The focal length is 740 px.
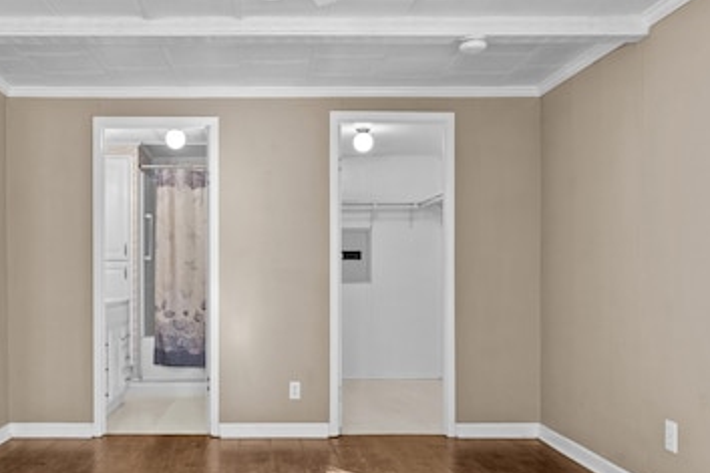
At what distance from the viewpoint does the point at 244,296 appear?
5077 millimetres

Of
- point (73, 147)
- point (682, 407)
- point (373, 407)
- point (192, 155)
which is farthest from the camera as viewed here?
point (192, 155)

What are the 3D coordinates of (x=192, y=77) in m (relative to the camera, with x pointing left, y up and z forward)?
(1.07, 1.05, 4.82)

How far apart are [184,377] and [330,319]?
2.28 m

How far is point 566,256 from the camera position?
4.95 m

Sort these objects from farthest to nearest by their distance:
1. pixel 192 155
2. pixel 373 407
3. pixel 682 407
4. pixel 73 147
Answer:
pixel 192 155, pixel 373 407, pixel 73 147, pixel 682 407

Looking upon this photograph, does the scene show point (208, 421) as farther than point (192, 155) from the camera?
No

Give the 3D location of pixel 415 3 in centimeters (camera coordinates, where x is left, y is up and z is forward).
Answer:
(-28, 112, 372)

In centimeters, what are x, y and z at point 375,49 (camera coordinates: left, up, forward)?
(-10, 105, 428)

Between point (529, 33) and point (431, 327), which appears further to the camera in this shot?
point (431, 327)

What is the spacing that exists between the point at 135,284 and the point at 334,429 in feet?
8.81

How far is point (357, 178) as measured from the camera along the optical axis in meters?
8.10

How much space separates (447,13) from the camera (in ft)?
12.8

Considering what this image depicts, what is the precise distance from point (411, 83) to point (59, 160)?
2.46 m

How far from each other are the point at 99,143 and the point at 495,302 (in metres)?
2.96

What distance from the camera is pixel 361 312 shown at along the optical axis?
7.96m

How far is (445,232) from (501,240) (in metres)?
0.39

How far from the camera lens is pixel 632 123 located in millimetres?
4116

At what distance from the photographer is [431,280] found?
811 centimetres

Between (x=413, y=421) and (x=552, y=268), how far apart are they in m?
1.55

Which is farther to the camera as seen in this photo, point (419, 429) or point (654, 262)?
point (419, 429)

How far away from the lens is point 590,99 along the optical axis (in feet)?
15.1

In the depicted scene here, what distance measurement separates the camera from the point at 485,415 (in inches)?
207
